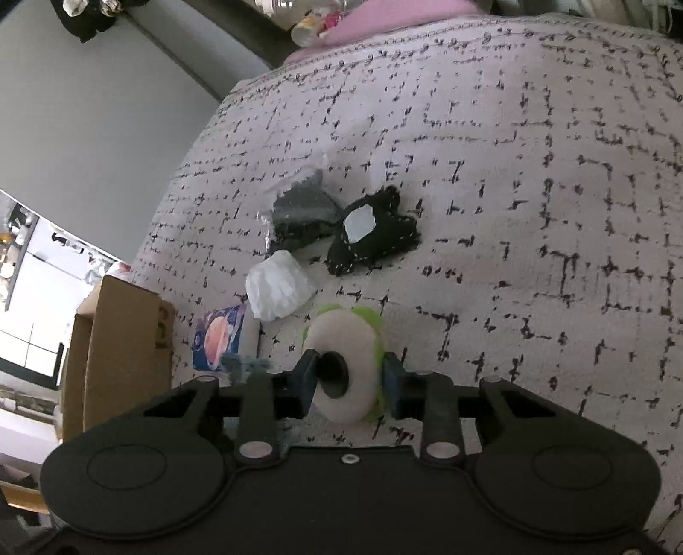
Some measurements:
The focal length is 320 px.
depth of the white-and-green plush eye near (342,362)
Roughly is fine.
About 5 in.
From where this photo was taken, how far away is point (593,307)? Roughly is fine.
About 5 in.
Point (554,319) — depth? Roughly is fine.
About 5 in.
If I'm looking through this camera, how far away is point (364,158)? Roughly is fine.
About 10 in.
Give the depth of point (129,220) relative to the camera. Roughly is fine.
About 45 in.
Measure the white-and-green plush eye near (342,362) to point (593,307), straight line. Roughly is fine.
About 5 in.
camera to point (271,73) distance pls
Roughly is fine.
About 17 in.
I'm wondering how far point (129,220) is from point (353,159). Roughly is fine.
About 52 in.
